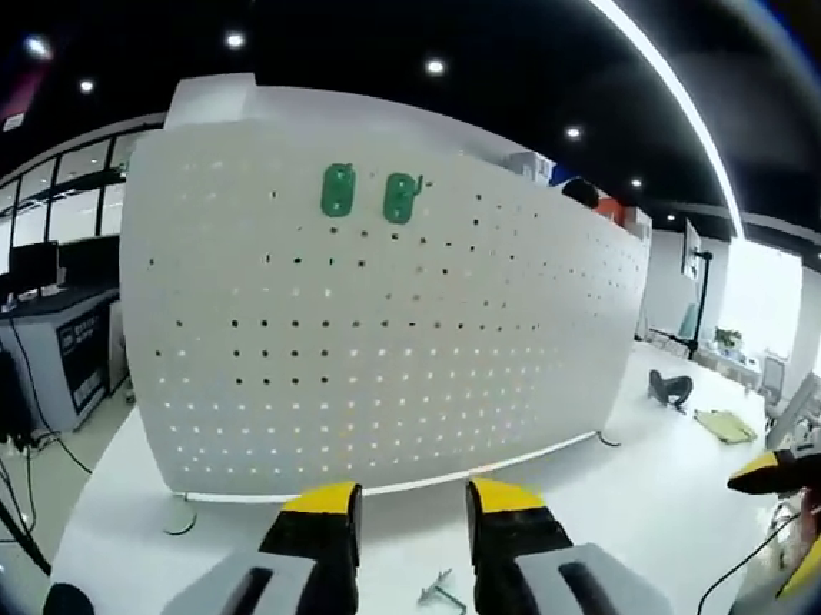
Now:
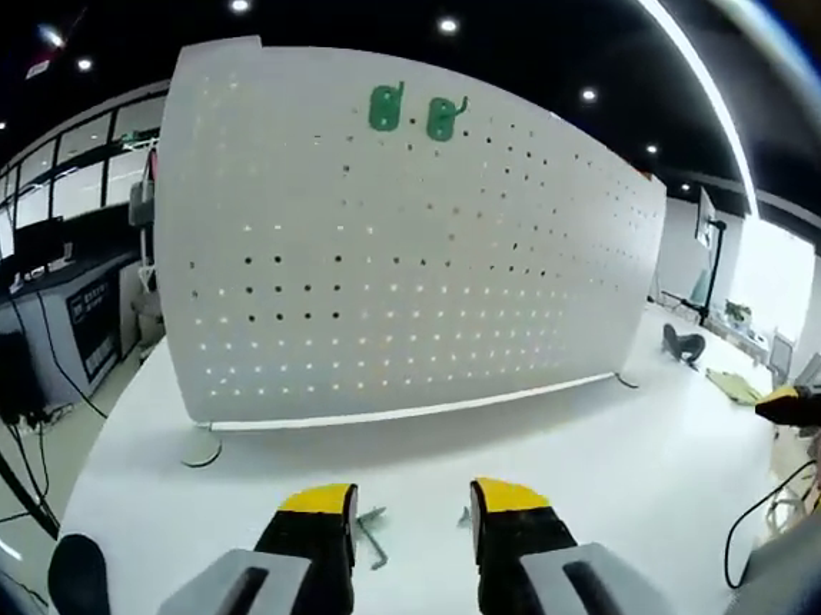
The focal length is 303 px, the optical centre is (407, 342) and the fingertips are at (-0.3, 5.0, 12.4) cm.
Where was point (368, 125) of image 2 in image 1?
[320, 210]
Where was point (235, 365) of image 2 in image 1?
[204, 444]
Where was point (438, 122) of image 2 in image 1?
[395, 201]
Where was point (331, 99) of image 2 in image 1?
[282, 181]
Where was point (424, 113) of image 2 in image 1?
[380, 193]
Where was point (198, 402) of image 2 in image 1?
[172, 473]
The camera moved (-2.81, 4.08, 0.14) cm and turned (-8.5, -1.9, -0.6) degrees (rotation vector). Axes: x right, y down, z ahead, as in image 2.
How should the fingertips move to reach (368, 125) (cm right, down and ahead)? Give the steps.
Same point in image 1: (320, 210)
Lens distortion: large, but it mostly cancels out here
Corrected for the turn = (320, 210) rotated by (8.5, 1.9, 0.6) degrees = (326, 153)
Parallax in x = 326 − 368 = -42 px
Pixels from centre = 326 − 407 = -81 px
Depth = (focal length × move right − pixels from centre × move ahead) ÷ parallax = (303 × (-2.81) − (-81) × 0.14) ÷ (-42) = (-851.43 − (-11.34)) ÷ (-42) = -840.09 ÷ (-42) = 20.0 cm
Right of the camera ≈ -3.2 cm
Down from the camera ≈ -17.7 cm
Offset = (right, down, depth) − fingertips = (-3.2, -17.7, 20.0) − (-0.3, 5.0, 12.4) = (-2.9, -22.7, 7.6) cm
Between the fingers? no
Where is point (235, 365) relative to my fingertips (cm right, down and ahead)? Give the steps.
Same point in image 1: (204, 444)
Lens distortion: too large to triangulate
Depth by eye ≈ 25.1 cm
Right of the camera ≈ -16.2 cm
Down from the camera ≈ 2.2 cm
Offset = (right, down, depth) − fingertips = (-16.2, 2.2, 25.1) − (-0.3, 5.0, 12.4) = (-15.9, -2.8, 12.7) cm
Between the fingers? no
